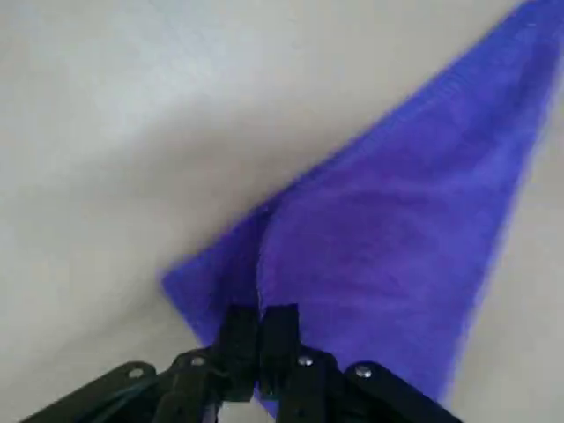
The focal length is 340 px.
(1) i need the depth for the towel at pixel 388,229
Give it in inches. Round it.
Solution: Around 8 inches.
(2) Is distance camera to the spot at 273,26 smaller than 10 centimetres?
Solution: No.
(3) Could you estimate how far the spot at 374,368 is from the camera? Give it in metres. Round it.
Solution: Around 0.10 metres.
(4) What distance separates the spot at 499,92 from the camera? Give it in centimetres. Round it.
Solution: Around 19 centimetres.
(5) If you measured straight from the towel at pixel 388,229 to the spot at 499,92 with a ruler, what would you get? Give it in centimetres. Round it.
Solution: Around 10 centimetres.
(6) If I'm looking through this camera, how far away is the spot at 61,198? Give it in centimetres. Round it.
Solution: Around 16 centimetres.
